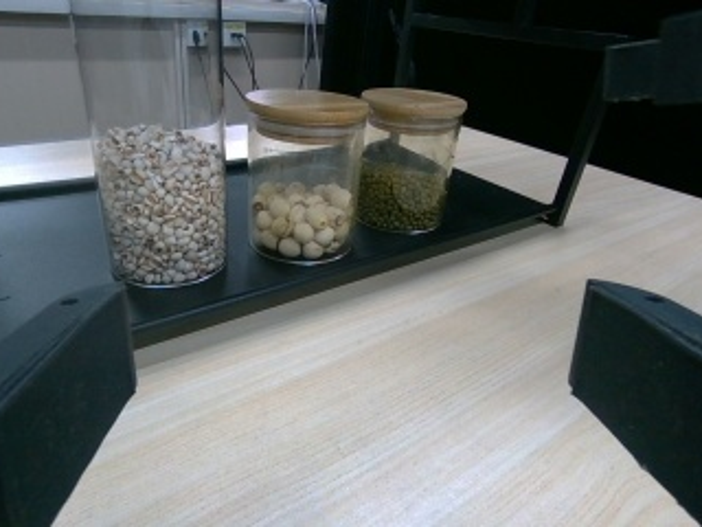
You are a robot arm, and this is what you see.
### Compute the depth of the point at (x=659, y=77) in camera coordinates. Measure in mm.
194

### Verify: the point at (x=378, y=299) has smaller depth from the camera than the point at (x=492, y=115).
Yes

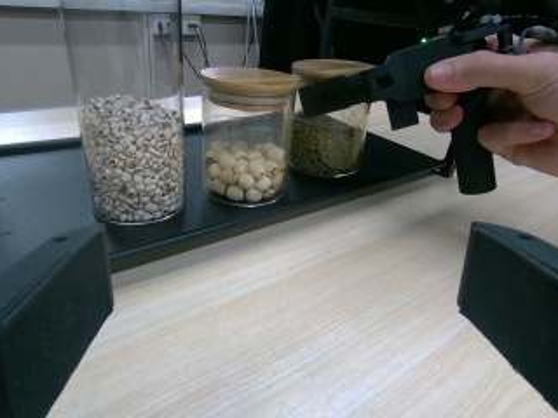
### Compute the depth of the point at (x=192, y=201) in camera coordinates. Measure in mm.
283

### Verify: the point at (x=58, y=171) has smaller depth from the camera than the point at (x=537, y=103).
No

